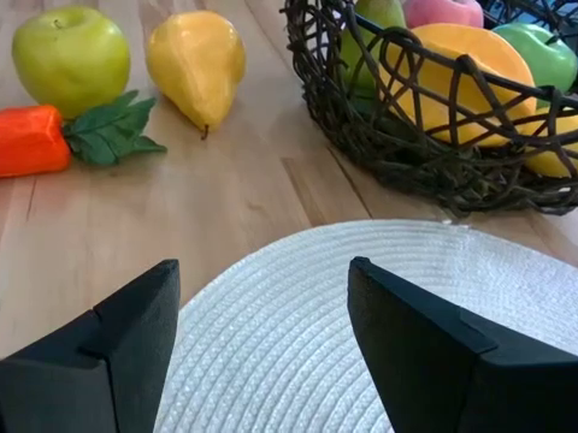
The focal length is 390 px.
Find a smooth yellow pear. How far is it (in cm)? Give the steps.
Position in the image: (195, 52)
Edge pixels: (162, 24), (233, 94)
Size in pixels = √((233 - 162)² + (94 - 24)²) = 100 px
Real size ≈ 7.3 cm
Depth = focal length × real size / size in pixels = 390 × 7.3 / 100 = 28.5 cm
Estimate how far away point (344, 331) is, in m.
0.192
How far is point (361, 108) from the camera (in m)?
0.282
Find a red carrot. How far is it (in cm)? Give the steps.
Position in the image: (9, 143)
Edge pixels: (0, 111), (8, 175)
Size in pixels = √((8 - 0)² + (175 - 111)²) = 64 px
Real size ≈ 3.7 cm
Depth = focal length × real size / size in pixels = 390 × 3.7 / 64 = 22.5 cm
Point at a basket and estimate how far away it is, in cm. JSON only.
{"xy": [469, 175], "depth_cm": 25.2}
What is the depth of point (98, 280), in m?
0.199
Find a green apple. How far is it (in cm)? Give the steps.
Position in the image: (70, 42)
Edge pixels: (20, 81), (123, 37)
Size in pixels = √((123 - 20)² + (81 - 37)²) = 112 px
Real size ≈ 7.5 cm
Depth = focal length × real size / size in pixels = 390 × 7.5 / 112 = 26.1 cm
